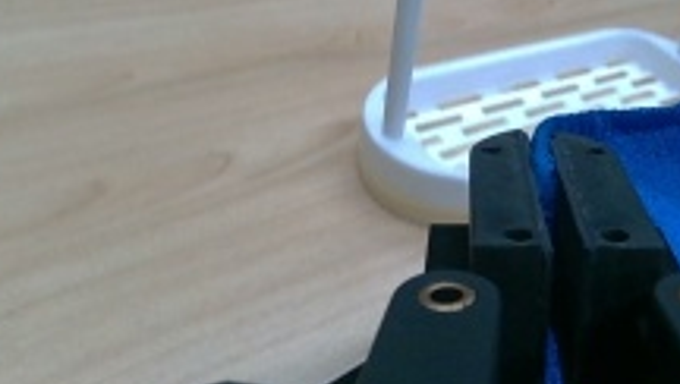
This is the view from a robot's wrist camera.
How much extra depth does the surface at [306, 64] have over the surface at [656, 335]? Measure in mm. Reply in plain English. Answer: How much farther the surface at [306, 64] is than the surface at [656, 335] from the camera: 243 millimeters.
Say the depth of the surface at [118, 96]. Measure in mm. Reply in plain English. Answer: The camera is separated from the surface at [118, 96] by 284 millimeters.
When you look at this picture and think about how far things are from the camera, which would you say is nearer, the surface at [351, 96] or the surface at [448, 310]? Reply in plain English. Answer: In the depth comparison of the surface at [351, 96] and the surface at [448, 310], the closer one is the surface at [448, 310].
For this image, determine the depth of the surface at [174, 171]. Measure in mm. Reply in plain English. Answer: The surface at [174, 171] sits 253 millimeters from the camera.
